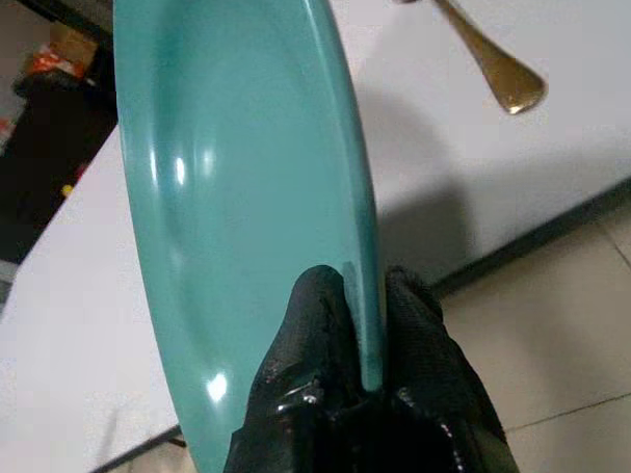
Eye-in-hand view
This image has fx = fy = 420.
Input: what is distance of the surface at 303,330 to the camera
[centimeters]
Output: About 6.9 centimeters.
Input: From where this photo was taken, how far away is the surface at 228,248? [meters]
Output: About 0.185 meters.
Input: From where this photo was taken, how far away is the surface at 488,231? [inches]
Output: About 7.0 inches.
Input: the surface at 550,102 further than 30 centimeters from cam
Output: No.
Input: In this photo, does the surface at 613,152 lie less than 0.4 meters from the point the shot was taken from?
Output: Yes.
